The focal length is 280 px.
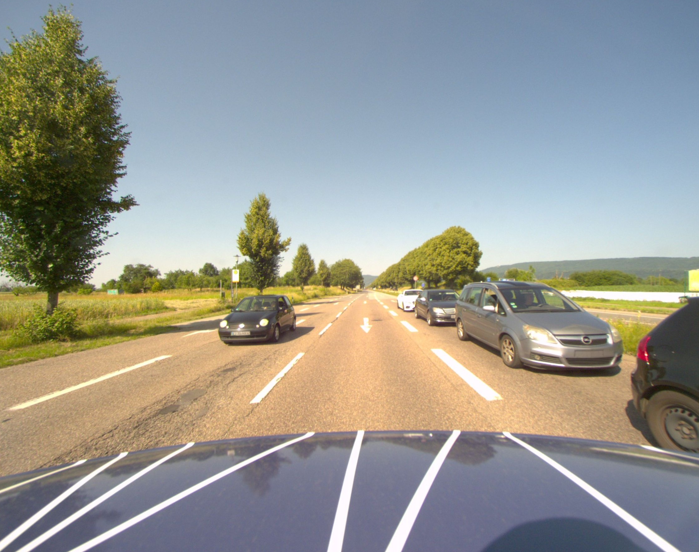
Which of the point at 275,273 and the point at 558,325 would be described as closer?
the point at 558,325

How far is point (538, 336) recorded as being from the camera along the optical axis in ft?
14.7

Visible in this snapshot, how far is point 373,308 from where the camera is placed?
22.8 m

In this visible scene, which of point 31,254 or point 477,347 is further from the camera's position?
point 31,254

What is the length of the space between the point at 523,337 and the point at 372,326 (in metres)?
7.70

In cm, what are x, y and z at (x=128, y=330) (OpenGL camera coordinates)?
(-968, -240, -1288)

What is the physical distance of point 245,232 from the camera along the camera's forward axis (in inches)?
1140

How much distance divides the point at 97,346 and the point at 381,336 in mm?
9587

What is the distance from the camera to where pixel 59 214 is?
370 inches

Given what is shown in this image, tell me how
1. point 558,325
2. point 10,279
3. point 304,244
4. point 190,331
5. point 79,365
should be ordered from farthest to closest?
point 304,244 → point 190,331 → point 10,279 → point 79,365 → point 558,325

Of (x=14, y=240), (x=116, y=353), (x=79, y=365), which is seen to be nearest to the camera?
(x=79, y=365)

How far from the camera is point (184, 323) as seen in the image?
16.1 m

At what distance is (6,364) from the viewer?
750 centimetres

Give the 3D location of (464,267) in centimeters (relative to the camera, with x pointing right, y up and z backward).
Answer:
(2746, 189, -6572)

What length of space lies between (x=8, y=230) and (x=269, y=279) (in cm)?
2066

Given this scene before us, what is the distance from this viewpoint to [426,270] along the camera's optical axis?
250 feet

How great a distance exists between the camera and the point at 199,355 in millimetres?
7829

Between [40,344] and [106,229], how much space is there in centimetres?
464

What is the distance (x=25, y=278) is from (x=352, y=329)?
10.8 meters

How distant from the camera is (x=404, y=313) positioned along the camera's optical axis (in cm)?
1759

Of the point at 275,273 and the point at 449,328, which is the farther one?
the point at 275,273

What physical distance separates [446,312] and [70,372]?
34.7ft

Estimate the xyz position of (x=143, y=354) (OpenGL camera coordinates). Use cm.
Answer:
(-577, -222, -820)
